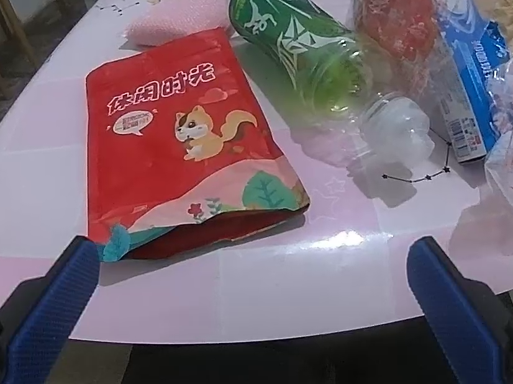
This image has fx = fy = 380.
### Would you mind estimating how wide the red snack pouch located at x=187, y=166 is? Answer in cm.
12.8

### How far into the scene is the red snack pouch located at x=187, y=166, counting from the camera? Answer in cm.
23.6

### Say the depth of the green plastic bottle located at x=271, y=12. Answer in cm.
28.8

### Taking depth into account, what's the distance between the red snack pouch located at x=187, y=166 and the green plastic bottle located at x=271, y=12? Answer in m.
0.138

